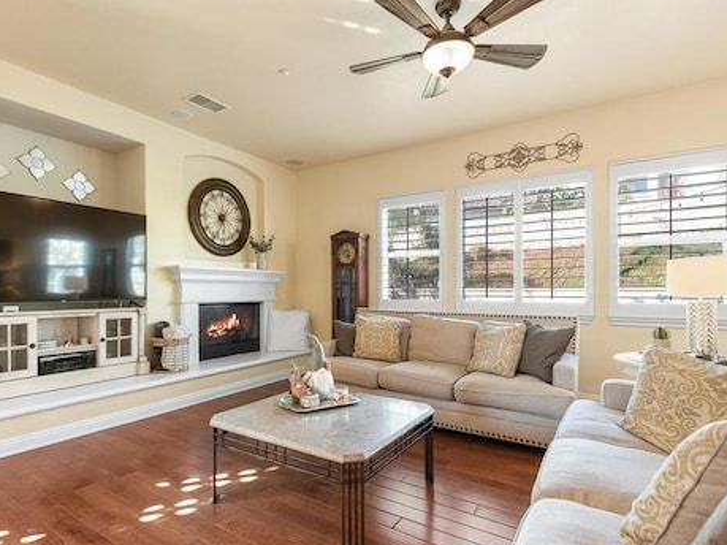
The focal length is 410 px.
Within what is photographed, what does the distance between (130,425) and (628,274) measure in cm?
451

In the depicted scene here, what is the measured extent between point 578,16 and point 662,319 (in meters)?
2.53

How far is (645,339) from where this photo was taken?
3.82m

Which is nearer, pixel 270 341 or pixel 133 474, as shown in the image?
pixel 133 474

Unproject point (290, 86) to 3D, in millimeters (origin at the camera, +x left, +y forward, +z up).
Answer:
(625, 3423, 1536)

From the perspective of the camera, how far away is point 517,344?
10.8ft

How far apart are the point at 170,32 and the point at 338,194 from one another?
9.85 feet

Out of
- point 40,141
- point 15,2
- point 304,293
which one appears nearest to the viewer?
point 15,2

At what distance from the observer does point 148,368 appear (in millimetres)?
3758

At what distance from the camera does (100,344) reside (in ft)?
11.2

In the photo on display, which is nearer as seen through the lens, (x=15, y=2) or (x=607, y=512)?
(x=607, y=512)

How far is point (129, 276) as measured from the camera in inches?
146

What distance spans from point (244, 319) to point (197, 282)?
101 cm

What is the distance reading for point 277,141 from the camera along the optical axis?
184 inches

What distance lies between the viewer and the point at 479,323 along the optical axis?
3.71 metres

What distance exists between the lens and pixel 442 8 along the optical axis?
251 centimetres

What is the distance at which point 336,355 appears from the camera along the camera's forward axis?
4066mm

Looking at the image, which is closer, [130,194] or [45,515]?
[45,515]

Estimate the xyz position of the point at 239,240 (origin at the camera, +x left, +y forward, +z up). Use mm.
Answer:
(1592, 5098, 405)

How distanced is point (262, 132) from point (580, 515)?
4.22m

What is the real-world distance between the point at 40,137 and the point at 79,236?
3.71ft

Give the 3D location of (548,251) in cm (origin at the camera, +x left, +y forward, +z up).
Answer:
(-178, 422, 20)

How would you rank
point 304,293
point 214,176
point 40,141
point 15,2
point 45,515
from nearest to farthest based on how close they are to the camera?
point 45,515
point 15,2
point 40,141
point 214,176
point 304,293
